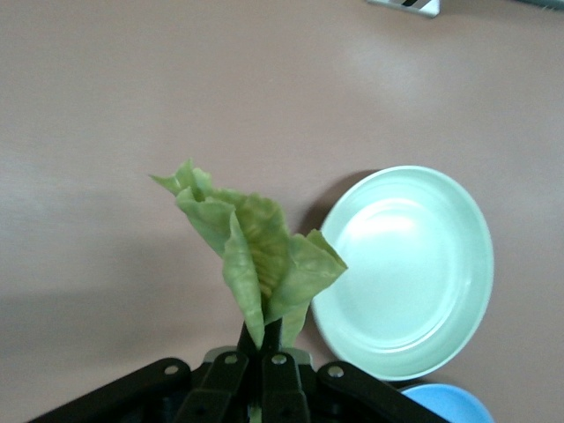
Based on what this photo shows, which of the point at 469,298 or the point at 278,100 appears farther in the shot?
the point at 469,298

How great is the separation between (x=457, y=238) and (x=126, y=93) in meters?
0.331

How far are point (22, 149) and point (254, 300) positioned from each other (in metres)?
0.226

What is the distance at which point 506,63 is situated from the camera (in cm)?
37.7

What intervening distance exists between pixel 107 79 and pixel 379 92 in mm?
240

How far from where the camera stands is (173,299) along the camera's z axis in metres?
0.277

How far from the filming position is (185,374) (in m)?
0.110

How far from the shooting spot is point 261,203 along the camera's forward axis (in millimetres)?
139

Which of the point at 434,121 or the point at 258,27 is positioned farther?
the point at 434,121

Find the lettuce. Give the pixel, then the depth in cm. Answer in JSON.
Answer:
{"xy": [256, 256], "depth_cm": 13.8}

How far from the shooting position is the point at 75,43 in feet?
0.834

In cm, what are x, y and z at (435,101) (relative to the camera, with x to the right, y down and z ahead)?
(15.6, -11.7, 35.1)

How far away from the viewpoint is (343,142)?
0.320 meters

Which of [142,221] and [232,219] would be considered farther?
[142,221]

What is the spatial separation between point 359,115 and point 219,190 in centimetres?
22.5

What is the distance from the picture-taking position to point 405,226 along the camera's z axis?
33.1 cm

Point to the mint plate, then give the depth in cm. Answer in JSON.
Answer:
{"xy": [405, 274], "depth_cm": 33.2}

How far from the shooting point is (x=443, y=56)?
0.353 metres

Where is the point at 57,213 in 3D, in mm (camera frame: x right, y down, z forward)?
(-169, -1, 252)
